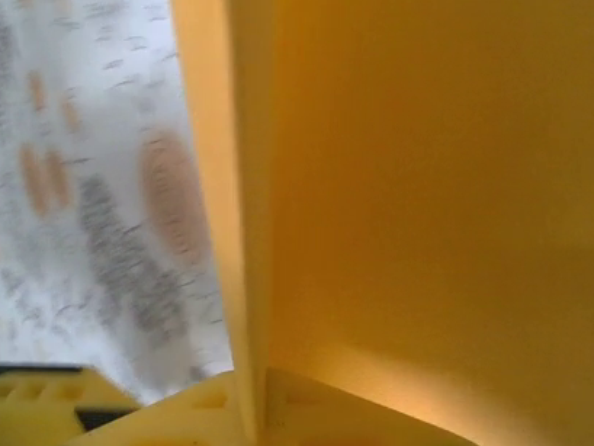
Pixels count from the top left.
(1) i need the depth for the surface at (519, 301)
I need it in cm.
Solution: 8.8 centimeters.
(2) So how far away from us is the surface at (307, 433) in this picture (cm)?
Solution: 7.2 centimeters.
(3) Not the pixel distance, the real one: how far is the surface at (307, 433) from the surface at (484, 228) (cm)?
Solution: 4.0 centimeters.
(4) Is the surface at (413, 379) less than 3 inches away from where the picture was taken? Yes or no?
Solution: No.
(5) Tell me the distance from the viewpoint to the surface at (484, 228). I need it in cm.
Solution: 8.8 centimeters.
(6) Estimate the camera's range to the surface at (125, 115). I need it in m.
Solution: 0.176 meters.
